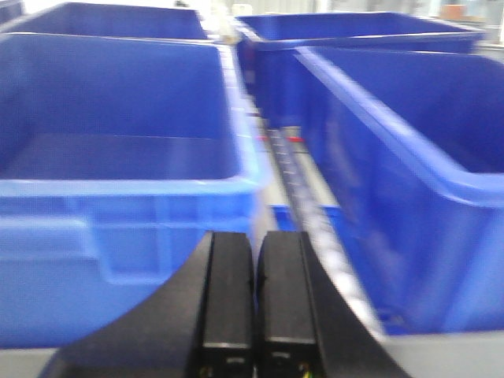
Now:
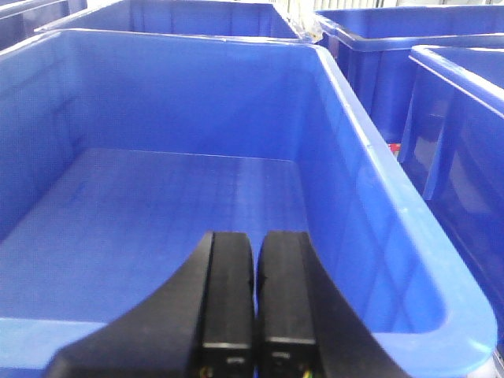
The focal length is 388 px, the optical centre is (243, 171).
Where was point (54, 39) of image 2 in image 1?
[5, 41]
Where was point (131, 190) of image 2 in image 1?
[76, 165]
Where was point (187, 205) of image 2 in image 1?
[123, 173]
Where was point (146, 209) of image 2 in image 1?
[90, 177]
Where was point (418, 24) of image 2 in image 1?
[322, 27]
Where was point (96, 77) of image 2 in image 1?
[41, 73]
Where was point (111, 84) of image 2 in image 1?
[55, 78]
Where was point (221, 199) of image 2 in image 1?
[152, 168]
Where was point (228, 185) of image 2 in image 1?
[158, 158]
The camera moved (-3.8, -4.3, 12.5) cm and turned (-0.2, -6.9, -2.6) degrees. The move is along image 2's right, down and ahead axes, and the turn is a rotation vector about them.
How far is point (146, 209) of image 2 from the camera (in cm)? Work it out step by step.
In image 1: (90, 177)
Lens distortion: small
Corrected for the turn = (90, 177) rotated by (0.2, 6.9, 2.6) degrees = (142, 170)
Parallax in y = 170 - 209 = -39 px
Pixels from centre = 170 - 171 = -1 px
Depth = (focal length * move down - pixels from centre * move ahead) / parallax = (388 * (-4.3) - (-1) * 12.5) / (-39) = (-1668.4 - (-12.5)) / (-39) = -1655.9 / (-39) = 42.5 cm
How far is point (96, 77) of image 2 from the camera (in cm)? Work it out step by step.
In image 1: (41, 73)
Lens distortion: small
Corrected for the turn = (41, 73) rotated by (0.2, 6.9, 2.6) degrees = (101, 69)
Parallax in y = 69 - 77 = -8 px, too small to triangulate
Estimated depth ~ 49.1 cm
